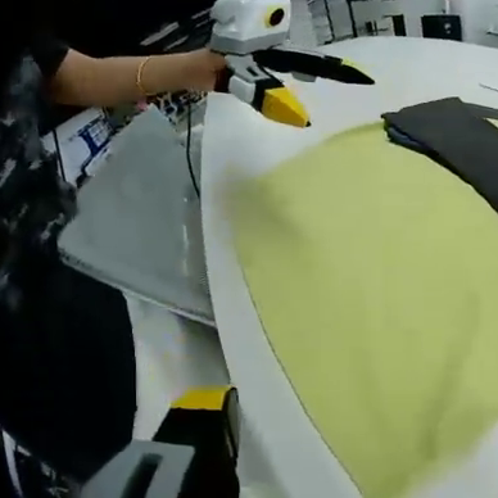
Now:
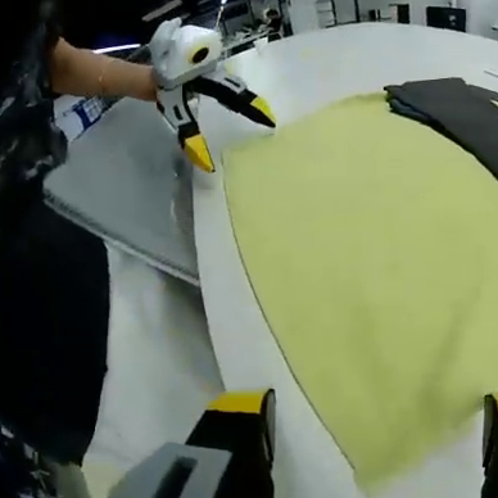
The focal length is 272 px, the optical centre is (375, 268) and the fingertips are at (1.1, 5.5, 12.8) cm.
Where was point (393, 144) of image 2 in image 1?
[391, 176]
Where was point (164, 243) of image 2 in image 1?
[180, 290]
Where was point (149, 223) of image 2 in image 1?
[163, 269]
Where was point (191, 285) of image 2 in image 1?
[208, 326]
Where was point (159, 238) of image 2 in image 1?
[174, 285]
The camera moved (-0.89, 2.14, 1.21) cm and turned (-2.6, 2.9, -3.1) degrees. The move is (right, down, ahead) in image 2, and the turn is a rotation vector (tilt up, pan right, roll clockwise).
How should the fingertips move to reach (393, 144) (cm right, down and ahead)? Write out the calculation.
In image 1: (391, 176)
Lens distortion: too large to triangulate
Estimated depth ≈ 25.2 cm
Right of the camera ≈ 1.8 cm
Down from the camera ≈ -12.5 cm
Offset = (right, down, depth) − fingertips = (1.8, -12.5, 25.2) − (1.1, 5.5, 12.8) = (0.7, -18.0, 12.4) cm
Between the fingers? no
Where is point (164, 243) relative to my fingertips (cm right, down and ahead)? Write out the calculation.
In image 1: (180, 290)
Lens distortion: too large to triangulate
Estimated depth ≈ 18.1 cm
Right of the camera ≈ -18.1 cm
Down from the camera ≈ -2.2 cm
Offset = (right, down, depth) − fingertips = (-18.1, -2.2, 18.1) − (1.1, 5.5, 12.8) = (-19.2, -7.7, 5.3) cm
Between the fingers? no
